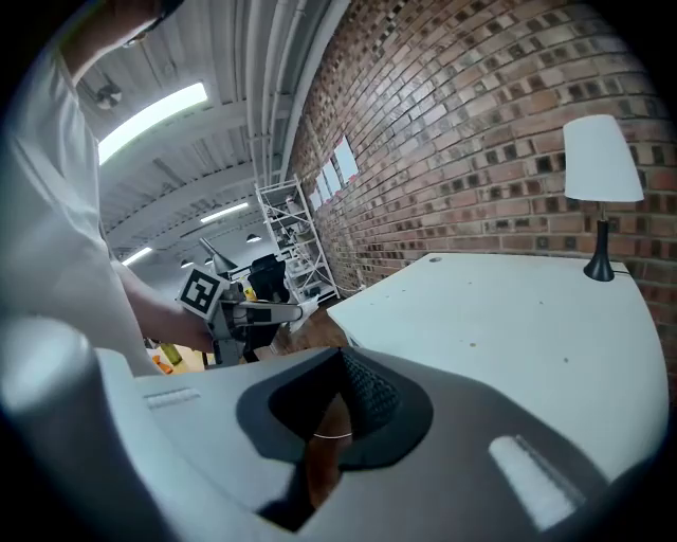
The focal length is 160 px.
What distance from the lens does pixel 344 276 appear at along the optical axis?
2.055m

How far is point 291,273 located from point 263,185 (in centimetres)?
239.3

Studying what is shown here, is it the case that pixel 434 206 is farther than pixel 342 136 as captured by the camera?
No

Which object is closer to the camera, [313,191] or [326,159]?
[326,159]

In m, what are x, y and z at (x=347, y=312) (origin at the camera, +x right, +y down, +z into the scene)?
(0.025, 0.137, 0.497)

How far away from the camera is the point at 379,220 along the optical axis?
1.043 metres

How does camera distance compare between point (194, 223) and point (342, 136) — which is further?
point (194, 223)

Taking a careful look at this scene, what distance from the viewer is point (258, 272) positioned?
1.741 meters

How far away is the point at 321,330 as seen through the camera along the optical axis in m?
1.866

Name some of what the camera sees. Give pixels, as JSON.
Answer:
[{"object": "lamp", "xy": [601, 170]}]

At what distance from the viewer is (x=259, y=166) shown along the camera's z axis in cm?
257.6

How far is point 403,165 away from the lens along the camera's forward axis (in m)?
0.688

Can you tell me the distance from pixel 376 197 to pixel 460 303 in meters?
0.848

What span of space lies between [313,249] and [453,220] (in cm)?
220.3

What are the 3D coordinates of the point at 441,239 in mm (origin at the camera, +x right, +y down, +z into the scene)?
(488, -144, 681)

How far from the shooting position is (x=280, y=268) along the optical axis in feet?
6.534

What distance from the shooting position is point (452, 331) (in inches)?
10.49

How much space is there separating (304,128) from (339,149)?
795 millimetres
